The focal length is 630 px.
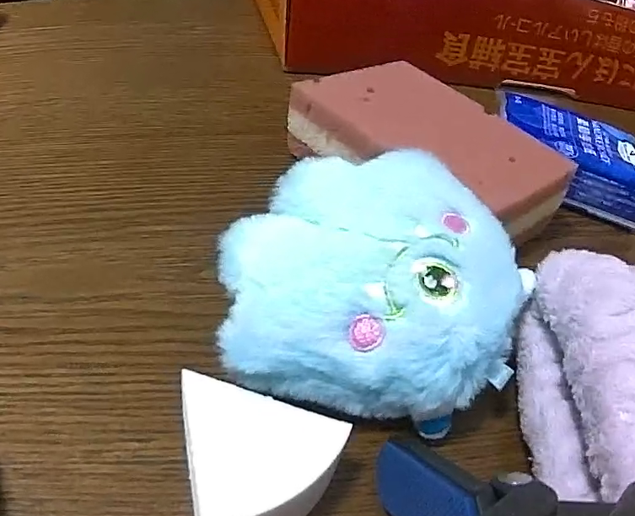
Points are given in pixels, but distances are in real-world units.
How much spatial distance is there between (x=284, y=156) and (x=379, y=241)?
0.360ft

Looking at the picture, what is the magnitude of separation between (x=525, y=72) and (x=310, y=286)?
10.45 inches

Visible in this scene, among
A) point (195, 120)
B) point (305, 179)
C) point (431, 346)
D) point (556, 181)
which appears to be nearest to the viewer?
point (431, 346)

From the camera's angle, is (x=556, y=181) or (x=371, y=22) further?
(x=371, y=22)

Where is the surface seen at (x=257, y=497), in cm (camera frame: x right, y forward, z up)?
(-1.1, 12.7, -5.0)

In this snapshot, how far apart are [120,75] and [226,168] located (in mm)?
105

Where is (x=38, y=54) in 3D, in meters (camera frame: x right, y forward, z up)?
(-0.157, 0.329, 0.122)

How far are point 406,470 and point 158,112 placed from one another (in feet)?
0.70

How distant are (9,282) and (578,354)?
17.2 cm

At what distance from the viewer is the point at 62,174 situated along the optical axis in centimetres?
23.9

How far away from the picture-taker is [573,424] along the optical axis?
0.15 meters

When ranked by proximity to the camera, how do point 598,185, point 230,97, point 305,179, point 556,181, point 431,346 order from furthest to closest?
point 230,97 → point 598,185 → point 556,181 → point 305,179 → point 431,346

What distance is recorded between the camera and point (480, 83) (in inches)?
14.14

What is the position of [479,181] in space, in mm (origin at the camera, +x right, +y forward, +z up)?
(57, 215, 26)

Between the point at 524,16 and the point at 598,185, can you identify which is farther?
the point at 524,16

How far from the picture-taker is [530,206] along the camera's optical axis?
222mm

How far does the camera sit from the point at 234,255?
0.578 feet

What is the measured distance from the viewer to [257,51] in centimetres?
35.8

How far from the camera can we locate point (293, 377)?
0.16 m

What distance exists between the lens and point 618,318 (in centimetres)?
14.6

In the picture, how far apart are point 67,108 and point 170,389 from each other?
0.17 metres

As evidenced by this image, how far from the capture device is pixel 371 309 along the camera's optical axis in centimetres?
15.6

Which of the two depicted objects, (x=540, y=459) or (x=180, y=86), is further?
(x=180, y=86)
